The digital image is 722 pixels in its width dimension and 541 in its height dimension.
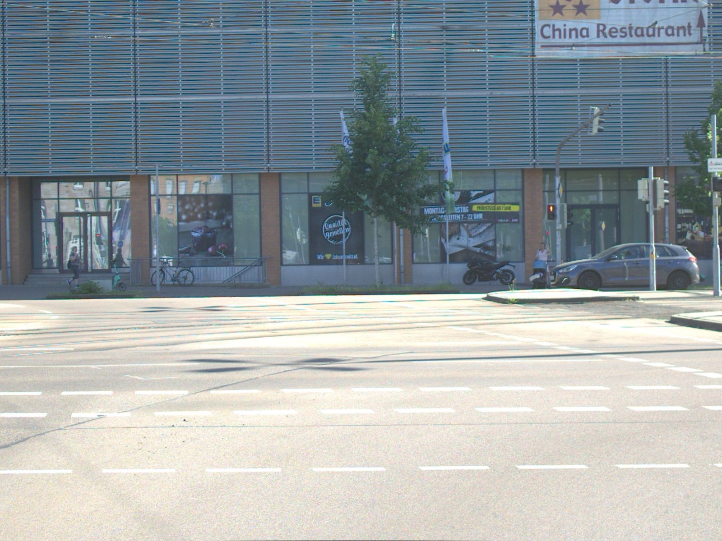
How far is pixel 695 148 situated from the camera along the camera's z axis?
6212cm

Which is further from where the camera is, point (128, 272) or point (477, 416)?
point (128, 272)

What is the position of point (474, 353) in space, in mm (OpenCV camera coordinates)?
(1475, 1069, 20169)

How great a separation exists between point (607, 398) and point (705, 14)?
50.0 m

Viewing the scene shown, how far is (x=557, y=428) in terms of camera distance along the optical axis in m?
12.5

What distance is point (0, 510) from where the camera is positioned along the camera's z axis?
28.5ft

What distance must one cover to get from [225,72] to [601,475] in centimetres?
5366

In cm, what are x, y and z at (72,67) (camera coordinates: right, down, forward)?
(-1174, -820, 6271)

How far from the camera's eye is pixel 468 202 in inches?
2393

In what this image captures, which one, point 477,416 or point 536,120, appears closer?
point 477,416

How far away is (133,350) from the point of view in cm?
2060

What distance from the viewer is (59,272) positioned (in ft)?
211

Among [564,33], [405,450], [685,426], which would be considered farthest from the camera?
[564,33]

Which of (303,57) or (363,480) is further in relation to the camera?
(303,57)

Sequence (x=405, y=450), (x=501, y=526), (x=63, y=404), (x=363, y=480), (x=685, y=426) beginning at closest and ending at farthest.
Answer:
1. (x=501, y=526)
2. (x=363, y=480)
3. (x=405, y=450)
4. (x=685, y=426)
5. (x=63, y=404)

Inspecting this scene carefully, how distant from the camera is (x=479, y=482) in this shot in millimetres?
9851

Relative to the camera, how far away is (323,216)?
207 ft

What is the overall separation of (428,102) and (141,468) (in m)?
52.9

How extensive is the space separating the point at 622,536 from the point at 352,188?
46.5 metres

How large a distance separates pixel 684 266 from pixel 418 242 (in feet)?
63.7

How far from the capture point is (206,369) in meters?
17.5

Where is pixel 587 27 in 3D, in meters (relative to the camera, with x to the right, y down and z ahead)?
(9.08, -9.68, 62.09)

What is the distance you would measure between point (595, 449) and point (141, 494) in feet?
12.1
